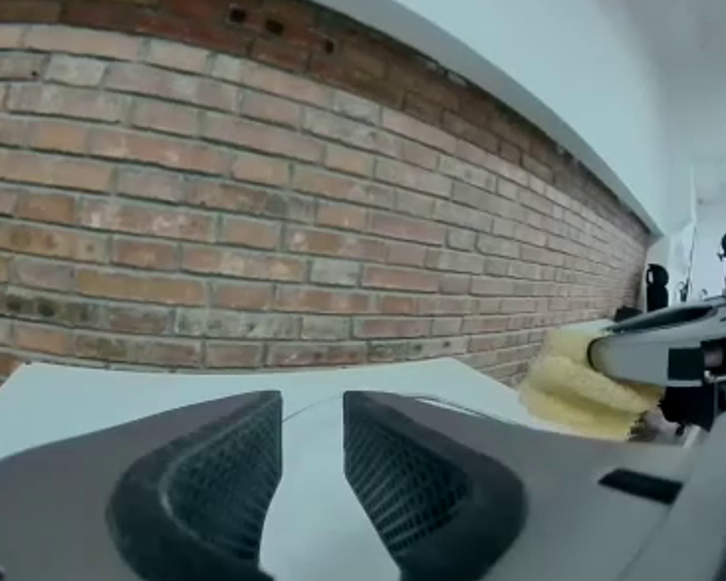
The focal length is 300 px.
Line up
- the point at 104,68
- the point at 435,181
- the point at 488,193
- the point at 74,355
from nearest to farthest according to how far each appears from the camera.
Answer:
the point at 104,68 < the point at 74,355 < the point at 435,181 < the point at 488,193

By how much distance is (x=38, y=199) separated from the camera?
11.52 inches

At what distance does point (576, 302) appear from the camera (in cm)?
131.8

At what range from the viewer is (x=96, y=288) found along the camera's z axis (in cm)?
37.8

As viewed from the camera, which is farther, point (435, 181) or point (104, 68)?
point (435, 181)

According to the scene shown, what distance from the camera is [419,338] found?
0.781 m

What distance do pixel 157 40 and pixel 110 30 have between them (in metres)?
0.090

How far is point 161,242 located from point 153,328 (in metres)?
0.153

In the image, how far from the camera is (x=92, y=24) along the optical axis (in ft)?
0.825

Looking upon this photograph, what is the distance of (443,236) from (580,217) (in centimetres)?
89.6

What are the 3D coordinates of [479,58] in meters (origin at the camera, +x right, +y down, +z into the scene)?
(0.278, -0.498, 0.539)

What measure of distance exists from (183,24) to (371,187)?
486mm

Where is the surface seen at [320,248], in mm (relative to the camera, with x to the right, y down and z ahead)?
(-83, -81, 579)

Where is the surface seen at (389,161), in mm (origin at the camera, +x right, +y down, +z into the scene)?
(64, -279, 618)

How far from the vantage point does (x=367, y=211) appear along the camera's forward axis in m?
0.616

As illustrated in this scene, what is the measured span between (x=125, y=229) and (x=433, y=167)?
0.665 metres

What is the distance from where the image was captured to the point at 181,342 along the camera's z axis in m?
0.477

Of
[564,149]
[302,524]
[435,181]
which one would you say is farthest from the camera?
[564,149]

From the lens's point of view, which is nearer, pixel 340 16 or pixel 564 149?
pixel 340 16

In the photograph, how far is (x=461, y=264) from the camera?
80.6 cm

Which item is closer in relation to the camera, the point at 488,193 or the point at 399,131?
the point at 399,131

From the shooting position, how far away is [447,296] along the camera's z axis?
31.54 inches

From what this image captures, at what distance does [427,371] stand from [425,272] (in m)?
0.244
